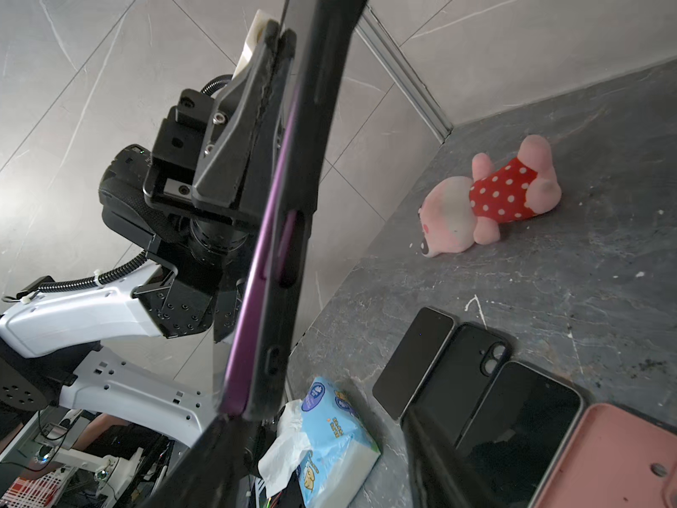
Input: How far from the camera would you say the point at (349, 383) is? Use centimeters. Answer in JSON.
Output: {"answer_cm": 48.1}
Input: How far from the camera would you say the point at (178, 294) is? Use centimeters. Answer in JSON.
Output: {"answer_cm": 24.7}
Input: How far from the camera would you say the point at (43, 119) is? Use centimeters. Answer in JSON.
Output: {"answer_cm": 51.8}
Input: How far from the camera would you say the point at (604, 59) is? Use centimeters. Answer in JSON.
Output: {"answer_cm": 45.2}
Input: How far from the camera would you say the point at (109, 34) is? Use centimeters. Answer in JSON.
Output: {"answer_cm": 53.5}
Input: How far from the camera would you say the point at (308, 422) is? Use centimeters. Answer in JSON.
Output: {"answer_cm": 39.0}
